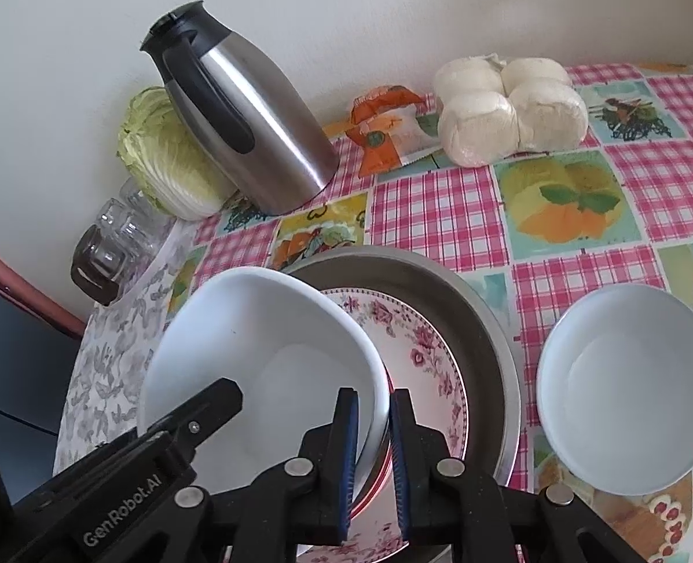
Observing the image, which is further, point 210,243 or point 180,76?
point 210,243

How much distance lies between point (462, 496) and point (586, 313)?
153mm

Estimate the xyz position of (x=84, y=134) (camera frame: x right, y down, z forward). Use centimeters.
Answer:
(-53.4, -30.7, 53.3)

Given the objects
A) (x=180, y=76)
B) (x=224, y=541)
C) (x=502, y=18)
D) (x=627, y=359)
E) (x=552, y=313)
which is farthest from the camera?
(x=502, y=18)

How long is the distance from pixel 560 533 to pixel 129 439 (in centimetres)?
17.7

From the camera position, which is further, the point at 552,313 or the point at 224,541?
the point at 552,313

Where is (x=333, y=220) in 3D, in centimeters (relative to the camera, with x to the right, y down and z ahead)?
(-1.4, -6.4, 37.2)

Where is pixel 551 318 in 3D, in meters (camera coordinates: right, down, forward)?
(0.143, 0.024, 0.219)

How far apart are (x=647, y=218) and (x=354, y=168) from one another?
321 mm

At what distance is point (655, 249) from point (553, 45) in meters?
0.347

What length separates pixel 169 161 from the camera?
0.398 m

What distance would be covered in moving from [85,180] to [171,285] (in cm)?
46.1

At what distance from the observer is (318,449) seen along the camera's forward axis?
86mm

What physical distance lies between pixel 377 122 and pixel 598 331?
0.301 meters

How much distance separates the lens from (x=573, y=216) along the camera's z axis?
246 millimetres

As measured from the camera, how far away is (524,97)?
0.254m

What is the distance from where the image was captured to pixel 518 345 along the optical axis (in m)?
0.222

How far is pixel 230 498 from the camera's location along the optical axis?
67 millimetres

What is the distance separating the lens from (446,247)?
29.0cm

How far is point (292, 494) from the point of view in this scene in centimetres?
6.7

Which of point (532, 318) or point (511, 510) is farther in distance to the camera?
point (532, 318)

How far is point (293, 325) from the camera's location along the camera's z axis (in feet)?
0.501

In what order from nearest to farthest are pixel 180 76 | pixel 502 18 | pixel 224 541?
pixel 224 541, pixel 180 76, pixel 502 18
